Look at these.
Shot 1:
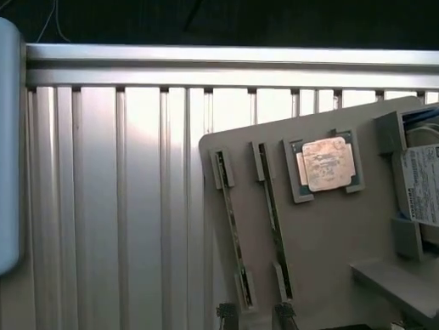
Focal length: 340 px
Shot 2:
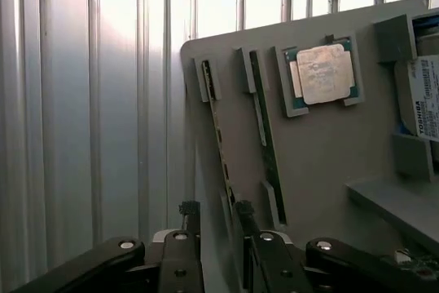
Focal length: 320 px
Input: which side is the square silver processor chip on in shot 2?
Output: right
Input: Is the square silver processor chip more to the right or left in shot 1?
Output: right
